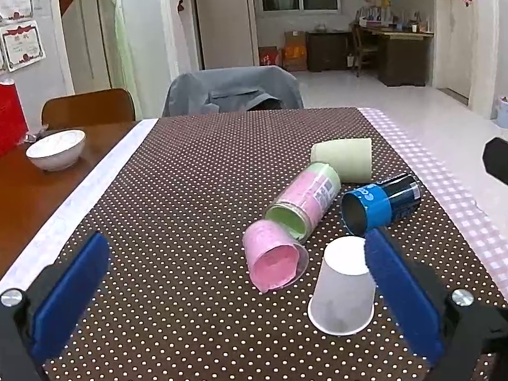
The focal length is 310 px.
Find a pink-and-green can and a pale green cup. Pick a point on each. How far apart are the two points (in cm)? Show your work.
Pink-and-green can: pixel (306, 202), depth: about 38.4 cm
Pale green cup: pixel (343, 158), depth: about 48.6 cm
Offset in the image plane: about 9.9 cm
Depth offset = 48.6 - 38.4 = 10.2 cm
Straight-line distance = sqrt(offset in the image plane^2 + depth offset^2) = sqrt(9.9^2 + 10.2^2) = 14.2 cm
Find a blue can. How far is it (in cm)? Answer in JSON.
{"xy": [379, 202], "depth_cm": 36.6}
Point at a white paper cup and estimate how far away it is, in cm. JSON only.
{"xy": [343, 287], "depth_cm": 24.4}
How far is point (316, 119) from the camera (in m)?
0.807
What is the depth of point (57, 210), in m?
0.511
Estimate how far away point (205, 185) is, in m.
0.559
